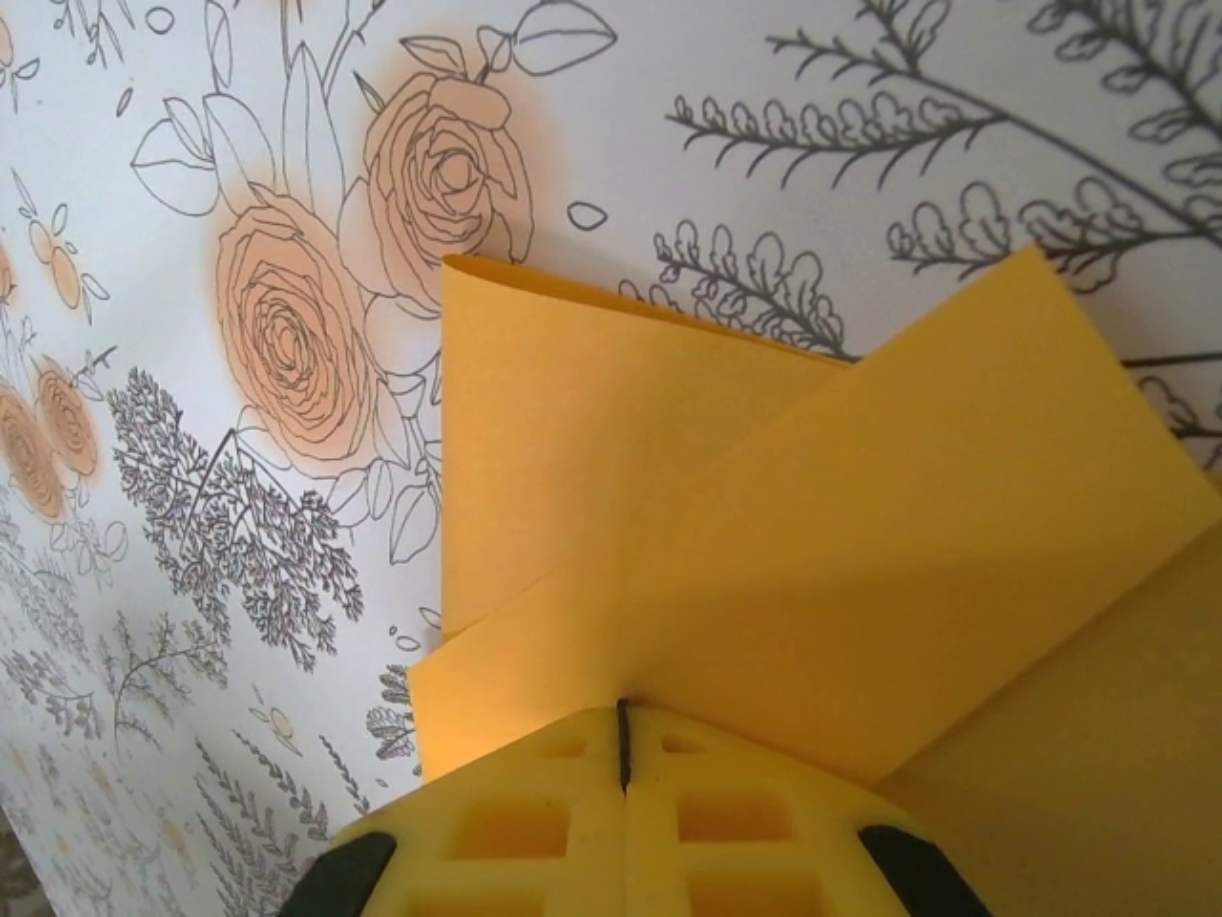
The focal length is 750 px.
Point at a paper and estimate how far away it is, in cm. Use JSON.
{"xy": [923, 526], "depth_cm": 6.2}
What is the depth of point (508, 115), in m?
0.075
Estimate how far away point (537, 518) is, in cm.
8.9
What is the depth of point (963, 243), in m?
0.055
